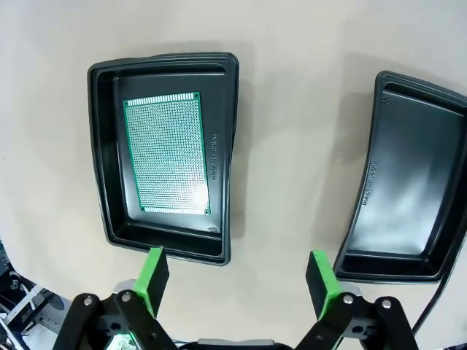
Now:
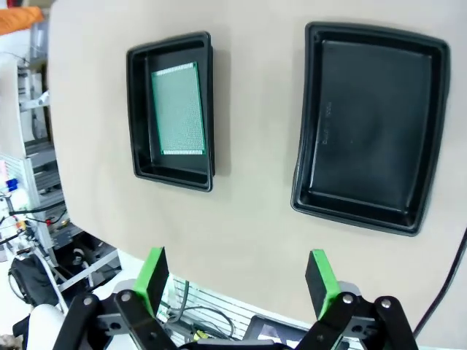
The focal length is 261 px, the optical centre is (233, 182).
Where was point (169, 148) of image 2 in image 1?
[154, 204]
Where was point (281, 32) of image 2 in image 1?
[328, 67]
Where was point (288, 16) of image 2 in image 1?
[339, 48]
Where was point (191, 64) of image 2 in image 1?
[191, 94]
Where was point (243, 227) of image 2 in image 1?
[256, 289]
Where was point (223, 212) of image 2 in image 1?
[231, 275]
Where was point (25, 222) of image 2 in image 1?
out of view
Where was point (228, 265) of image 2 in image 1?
[234, 323]
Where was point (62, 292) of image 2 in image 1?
[8, 325]
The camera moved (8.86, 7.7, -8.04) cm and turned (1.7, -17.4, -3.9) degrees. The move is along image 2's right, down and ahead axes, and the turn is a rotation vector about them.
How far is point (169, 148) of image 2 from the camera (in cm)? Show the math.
Match in image 1: (154, 204)
Lens distortion: small
With the camera's turn undone = (154, 204) rotated by (-1.7, 17.4, 3.9) degrees = (234, 208)
Parallax in x = 234 - 169 = 65 px
Pixels from centre = 234 - 233 = 1 px
Depth = (focal length × move right - pixels from centre × move ahead) / parallax = (261 × 8.86 - 1 × (-8.04)) / 65 = (2312.46 - (-8.04)) / 65 = 2320.5 / 65 = 35.7 cm
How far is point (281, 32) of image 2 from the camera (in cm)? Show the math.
Match in image 1: (328, 67)
Lens distortion: too large to triangulate
Depth ≈ 24.3 cm
